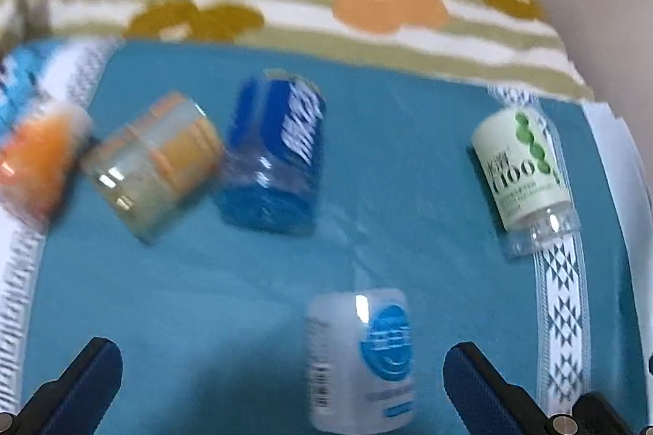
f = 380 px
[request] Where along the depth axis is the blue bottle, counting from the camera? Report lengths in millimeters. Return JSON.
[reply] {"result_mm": 212}
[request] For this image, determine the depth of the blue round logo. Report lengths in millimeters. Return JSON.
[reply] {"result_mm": 182}
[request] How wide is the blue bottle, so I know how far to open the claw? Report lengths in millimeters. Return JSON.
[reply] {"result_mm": 57}
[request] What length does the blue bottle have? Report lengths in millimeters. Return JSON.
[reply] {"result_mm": 105}
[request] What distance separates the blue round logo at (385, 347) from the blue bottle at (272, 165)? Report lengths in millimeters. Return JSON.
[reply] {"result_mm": 115}
